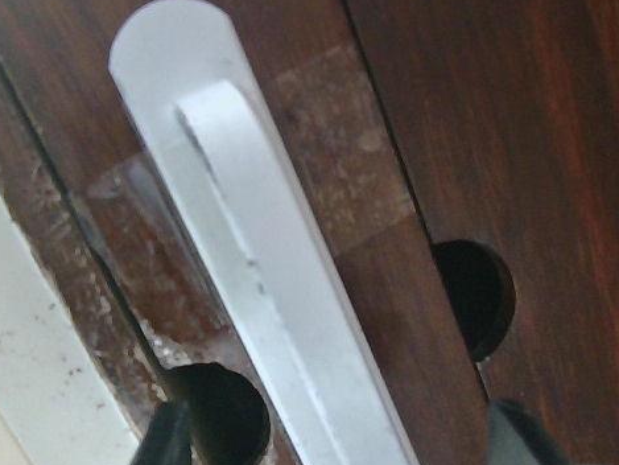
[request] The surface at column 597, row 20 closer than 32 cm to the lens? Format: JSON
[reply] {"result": true}
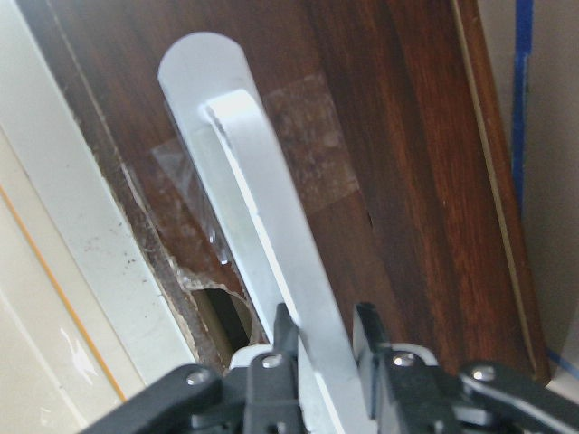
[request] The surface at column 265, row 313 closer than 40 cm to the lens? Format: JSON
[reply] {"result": true}
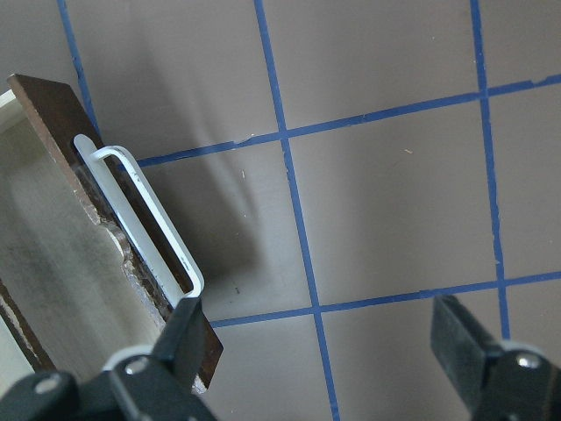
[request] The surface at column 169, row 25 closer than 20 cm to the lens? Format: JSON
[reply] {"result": false}
